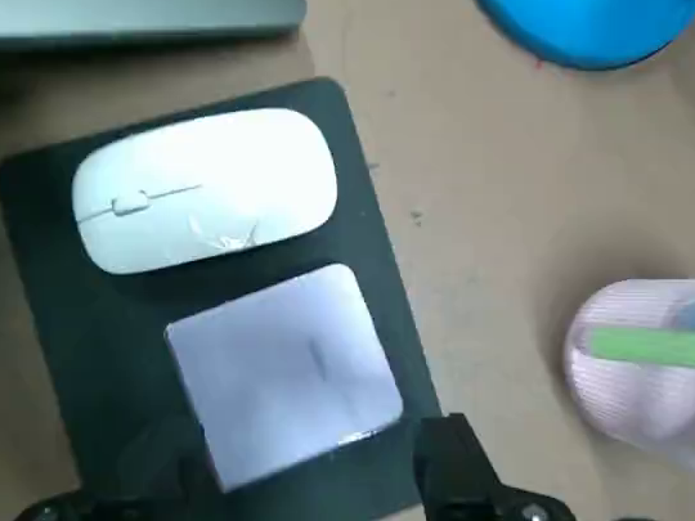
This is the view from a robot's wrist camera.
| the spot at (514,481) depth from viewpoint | 9.5 in |
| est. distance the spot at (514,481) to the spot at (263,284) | 6.1 in |
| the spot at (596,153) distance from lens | 10.1 in |
